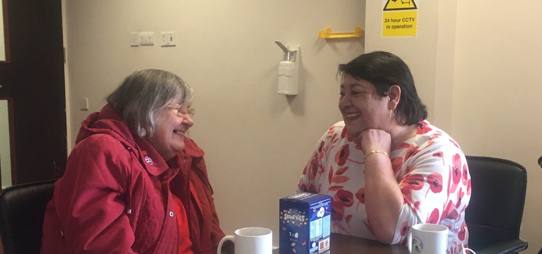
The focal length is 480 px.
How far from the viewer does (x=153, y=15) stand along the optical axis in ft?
11.0

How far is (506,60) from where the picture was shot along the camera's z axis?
233cm

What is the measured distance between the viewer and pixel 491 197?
1.84 m

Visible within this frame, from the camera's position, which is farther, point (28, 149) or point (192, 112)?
point (28, 149)

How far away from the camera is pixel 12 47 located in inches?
125

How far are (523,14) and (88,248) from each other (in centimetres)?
212

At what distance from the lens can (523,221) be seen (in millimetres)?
2377

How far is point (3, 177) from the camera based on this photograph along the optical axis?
10.3 ft

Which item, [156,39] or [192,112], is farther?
[156,39]

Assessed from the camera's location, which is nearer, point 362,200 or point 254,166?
point 362,200

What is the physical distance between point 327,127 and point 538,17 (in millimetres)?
1214

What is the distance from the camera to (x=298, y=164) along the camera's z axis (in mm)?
2996

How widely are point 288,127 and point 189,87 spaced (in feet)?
4.21

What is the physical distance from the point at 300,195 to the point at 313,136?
1.76 meters

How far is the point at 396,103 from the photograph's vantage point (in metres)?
1.61

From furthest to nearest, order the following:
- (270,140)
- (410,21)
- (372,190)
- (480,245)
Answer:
(270,140), (410,21), (480,245), (372,190)

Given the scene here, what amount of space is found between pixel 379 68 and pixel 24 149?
8.75ft

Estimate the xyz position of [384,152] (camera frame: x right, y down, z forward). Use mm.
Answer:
(348, 79, 1490)

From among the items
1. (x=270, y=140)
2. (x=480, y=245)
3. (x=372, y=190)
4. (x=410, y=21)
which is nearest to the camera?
(x=372, y=190)

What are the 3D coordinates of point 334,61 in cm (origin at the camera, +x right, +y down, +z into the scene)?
(37, -38, 281)

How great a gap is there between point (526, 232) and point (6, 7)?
3.33 m

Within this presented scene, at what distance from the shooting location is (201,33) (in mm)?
3197

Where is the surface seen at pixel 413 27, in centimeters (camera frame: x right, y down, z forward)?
(66, -47, 226)
